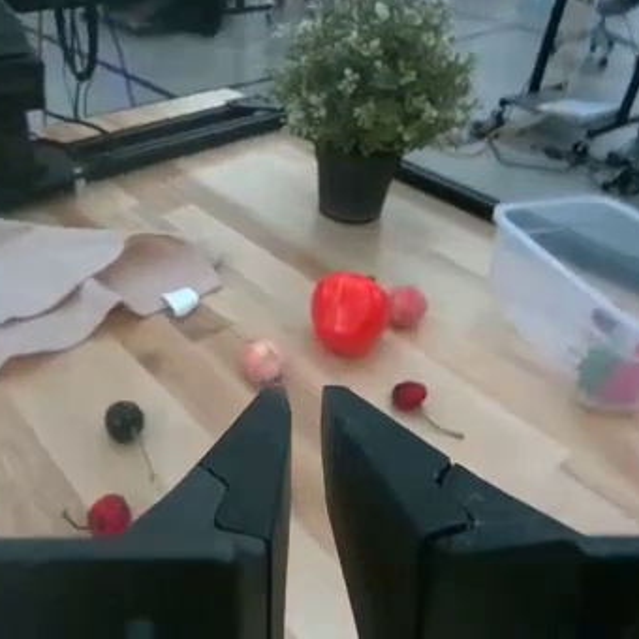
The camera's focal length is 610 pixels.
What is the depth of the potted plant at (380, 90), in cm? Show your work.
Actual size ~ 16.1 cm
Edges: (288, 126), (468, 58)
Size in the image = sqrt((468 - 288)**2 + (126 - 58)**2) = 192 px
Distance = focal length * actual size / size in the image = 610 * 16.1 / 192 = 51.2 cm
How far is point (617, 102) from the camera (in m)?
3.477
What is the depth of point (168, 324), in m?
0.475
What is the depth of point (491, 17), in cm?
511.4
